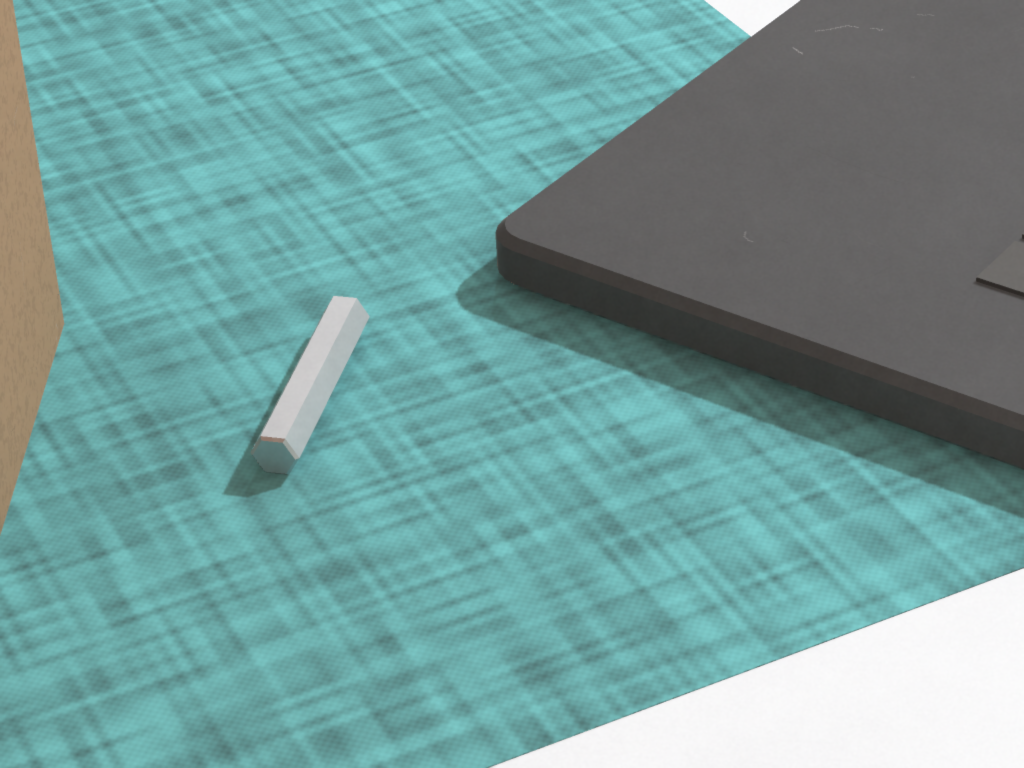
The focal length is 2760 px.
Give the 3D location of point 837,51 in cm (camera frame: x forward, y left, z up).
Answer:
(62.0, -7.3, 7.5)

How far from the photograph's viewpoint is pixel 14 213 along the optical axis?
0.52m

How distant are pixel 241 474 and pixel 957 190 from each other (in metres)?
0.16

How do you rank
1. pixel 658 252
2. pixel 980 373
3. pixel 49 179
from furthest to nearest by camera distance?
pixel 49 179 → pixel 658 252 → pixel 980 373

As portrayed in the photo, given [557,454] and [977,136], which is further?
[977,136]

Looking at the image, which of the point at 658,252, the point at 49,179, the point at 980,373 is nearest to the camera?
the point at 980,373

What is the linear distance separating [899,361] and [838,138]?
8.5 cm

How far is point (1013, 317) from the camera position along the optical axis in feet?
1.73

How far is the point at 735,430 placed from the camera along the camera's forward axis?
52.2 centimetres

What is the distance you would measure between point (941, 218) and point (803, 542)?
97mm

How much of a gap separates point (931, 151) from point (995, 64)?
0.04m

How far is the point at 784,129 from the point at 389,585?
15.9 centimetres

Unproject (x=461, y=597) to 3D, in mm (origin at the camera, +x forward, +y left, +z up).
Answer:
(484, 9, -37)

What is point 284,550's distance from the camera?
49.7cm

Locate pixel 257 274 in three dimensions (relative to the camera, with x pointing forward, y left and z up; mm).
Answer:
(575, 53, 23)

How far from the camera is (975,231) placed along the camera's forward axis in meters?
0.55

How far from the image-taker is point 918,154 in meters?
0.58

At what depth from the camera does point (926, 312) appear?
0.53 meters

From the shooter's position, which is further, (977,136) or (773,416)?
(977,136)

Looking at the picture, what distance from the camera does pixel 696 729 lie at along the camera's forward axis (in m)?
0.45

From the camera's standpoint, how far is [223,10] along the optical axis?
0.68 meters
